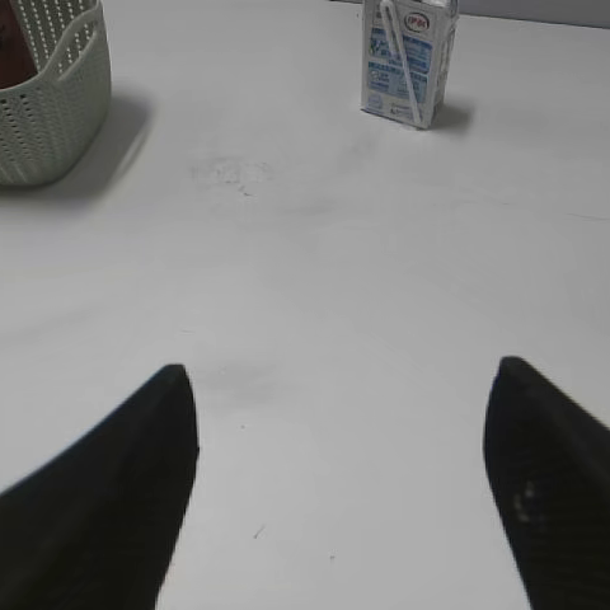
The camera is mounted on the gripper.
- forward reach from the gripper tips to the basket at 19,136: 32.7 centimeters
- TCP to the carton at 426,22 along tool axis: 40.9 centimeters
- Gripper-view vertical move to the carton at 426,22: Up
- the basket at 19,136 left-right relation to gripper: Left
- the carton at 426,22 sideways distance from gripper: 6.9 centimeters right
